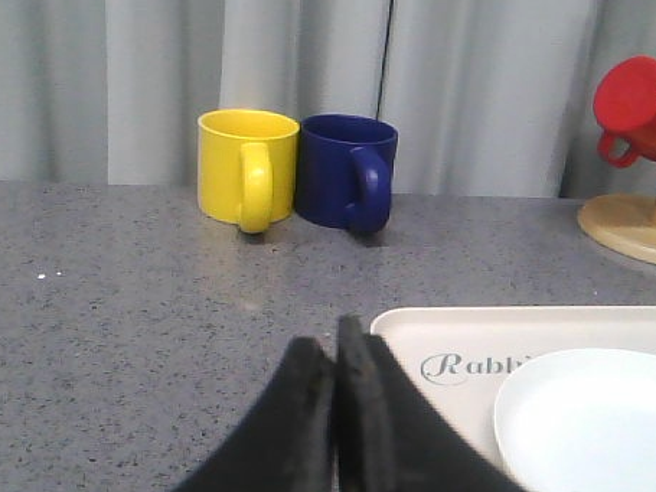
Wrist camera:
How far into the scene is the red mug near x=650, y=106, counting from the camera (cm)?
Roughly 55.6 cm.
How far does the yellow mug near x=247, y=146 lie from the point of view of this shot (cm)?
Roughly 57.6 cm.
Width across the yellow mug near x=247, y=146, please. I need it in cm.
Roughly 8.4 cm.
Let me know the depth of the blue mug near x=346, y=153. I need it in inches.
Roughly 23.2 in.
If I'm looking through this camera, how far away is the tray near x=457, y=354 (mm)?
Roughly 456 mm.
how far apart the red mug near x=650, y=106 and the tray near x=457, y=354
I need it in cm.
Roughly 26.3 cm.
